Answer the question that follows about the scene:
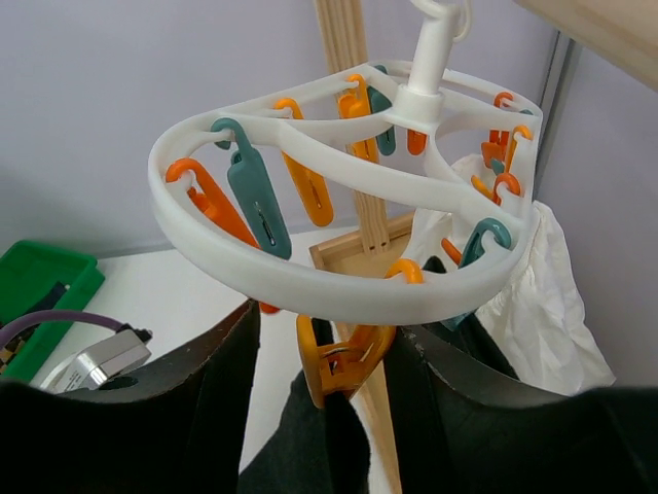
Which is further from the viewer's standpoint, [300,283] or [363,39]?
[363,39]

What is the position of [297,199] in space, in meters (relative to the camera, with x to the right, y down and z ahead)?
(-0.061, -0.100, 0.788)

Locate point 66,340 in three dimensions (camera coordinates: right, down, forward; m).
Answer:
(-0.513, 0.175, 0.779)

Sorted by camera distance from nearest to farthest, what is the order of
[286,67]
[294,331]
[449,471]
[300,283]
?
[449,471] < [300,283] < [286,67] < [294,331]

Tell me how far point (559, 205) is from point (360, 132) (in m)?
0.596

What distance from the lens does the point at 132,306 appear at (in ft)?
2.621

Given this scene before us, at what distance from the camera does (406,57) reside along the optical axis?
0.563 m

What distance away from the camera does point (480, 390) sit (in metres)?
0.071

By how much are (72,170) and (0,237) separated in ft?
1.065

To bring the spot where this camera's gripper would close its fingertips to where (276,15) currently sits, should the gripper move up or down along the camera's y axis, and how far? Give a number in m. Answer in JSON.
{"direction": "up", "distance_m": 0.330}

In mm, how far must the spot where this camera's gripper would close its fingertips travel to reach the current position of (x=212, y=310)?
651

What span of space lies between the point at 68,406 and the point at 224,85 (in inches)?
24.99

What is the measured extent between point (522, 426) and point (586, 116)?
63.8 centimetres

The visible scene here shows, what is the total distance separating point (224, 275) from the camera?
9.7 cm

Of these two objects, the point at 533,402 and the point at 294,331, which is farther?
the point at 294,331

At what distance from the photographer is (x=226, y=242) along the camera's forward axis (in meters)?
0.096

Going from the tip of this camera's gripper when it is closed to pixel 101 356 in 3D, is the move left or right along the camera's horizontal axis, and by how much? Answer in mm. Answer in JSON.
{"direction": "left", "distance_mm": 132}

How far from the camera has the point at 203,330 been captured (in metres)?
0.733

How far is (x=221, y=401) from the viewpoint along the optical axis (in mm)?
91

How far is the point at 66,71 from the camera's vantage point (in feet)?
1.932

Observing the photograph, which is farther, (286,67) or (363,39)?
(286,67)

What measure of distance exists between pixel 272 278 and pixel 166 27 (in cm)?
58.1

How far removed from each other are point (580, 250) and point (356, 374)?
0.617 metres

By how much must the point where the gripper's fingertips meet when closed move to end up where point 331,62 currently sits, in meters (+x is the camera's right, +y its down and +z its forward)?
(0.007, -0.235, 0.310)

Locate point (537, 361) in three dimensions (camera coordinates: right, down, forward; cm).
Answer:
(18.1, 9.7, 34.8)

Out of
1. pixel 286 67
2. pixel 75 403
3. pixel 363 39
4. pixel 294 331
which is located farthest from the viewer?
pixel 294 331

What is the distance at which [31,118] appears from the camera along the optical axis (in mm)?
651
